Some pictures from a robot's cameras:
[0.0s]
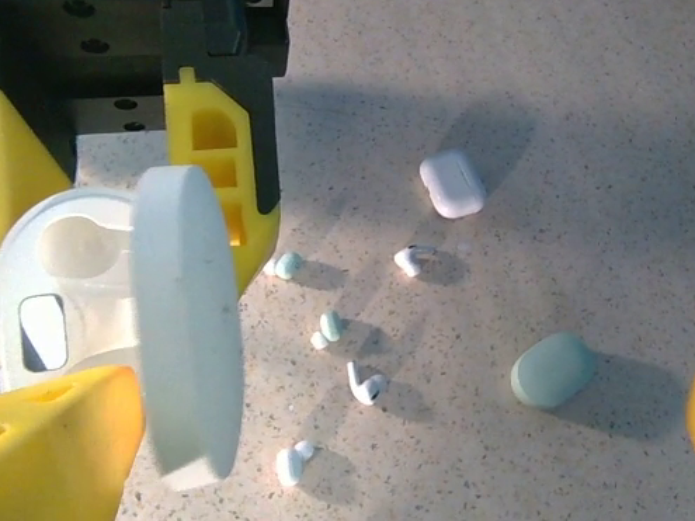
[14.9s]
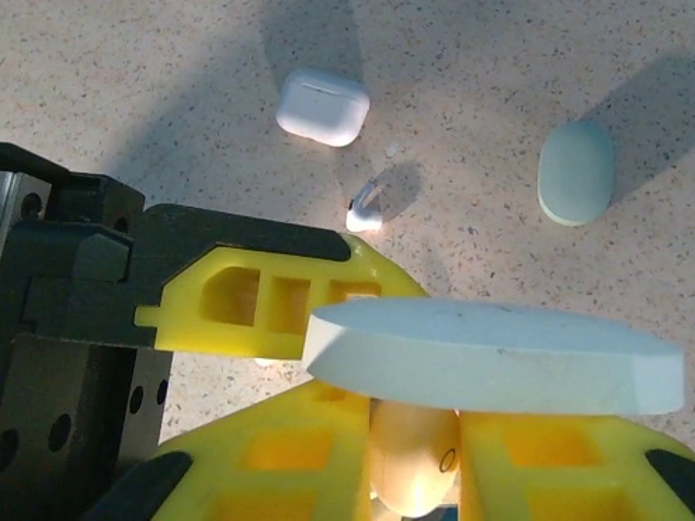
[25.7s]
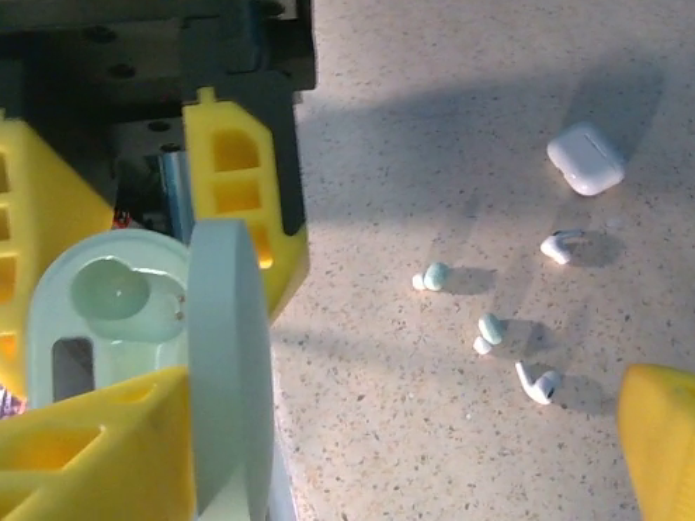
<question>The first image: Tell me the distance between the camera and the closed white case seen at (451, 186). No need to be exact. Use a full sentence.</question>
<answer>Relative to the camera, the closed white case seen at (451, 186) sits at a depth of 0.45 m.</answer>
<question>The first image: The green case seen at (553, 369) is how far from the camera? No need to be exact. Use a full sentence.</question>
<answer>From the look of it, the green case seen at (553, 369) is 0.38 m from the camera.</answer>
